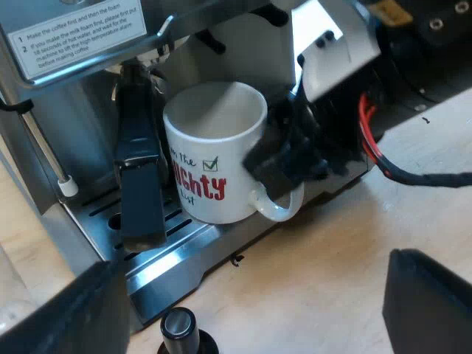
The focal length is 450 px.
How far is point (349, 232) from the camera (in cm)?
44.7
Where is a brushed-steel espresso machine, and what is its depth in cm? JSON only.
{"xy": [92, 68], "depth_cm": 23.9}
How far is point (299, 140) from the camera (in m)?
0.285
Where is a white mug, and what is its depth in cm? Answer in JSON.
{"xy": [214, 119], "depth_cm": 38.4}
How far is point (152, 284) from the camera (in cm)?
35.6
